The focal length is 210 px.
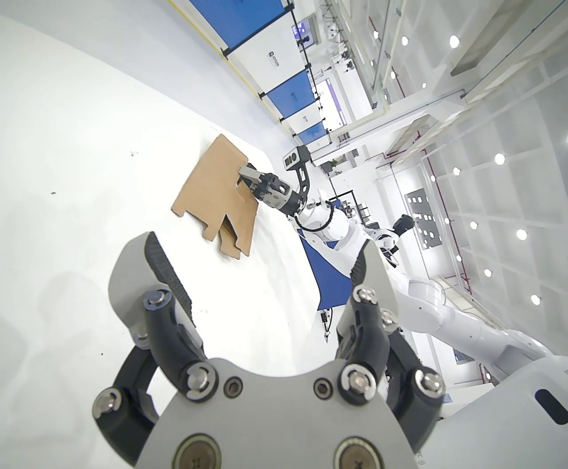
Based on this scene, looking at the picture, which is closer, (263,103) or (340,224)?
(340,224)

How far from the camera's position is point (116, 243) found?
0.208m

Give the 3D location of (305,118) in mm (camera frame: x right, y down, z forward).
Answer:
(757, -3102, 5369)

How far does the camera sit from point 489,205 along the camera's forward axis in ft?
15.556

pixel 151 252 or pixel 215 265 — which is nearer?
pixel 151 252

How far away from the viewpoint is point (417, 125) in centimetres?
605.2

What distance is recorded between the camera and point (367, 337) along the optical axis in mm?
72

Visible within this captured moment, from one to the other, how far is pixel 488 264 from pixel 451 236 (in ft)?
4.207

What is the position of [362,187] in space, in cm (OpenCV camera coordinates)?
(279.8, -171.5, 687.0)

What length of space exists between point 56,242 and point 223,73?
134.47 inches

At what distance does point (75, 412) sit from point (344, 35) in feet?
25.882

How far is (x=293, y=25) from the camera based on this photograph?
2919 mm

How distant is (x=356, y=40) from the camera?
5.301 m

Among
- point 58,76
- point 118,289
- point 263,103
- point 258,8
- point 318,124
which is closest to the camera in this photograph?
point 118,289

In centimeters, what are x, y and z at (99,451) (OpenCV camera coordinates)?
(-13.3, 15.8, 13.8)

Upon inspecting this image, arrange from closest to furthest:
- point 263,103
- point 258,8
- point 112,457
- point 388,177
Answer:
point 112,457
point 258,8
point 263,103
point 388,177

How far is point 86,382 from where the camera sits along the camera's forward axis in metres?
0.150

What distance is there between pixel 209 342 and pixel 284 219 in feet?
1.675

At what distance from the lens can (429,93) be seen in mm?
4600

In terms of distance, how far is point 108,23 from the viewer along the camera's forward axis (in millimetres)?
1166

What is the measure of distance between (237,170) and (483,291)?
322.65 inches

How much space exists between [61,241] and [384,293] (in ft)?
0.783

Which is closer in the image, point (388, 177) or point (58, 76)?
point (58, 76)
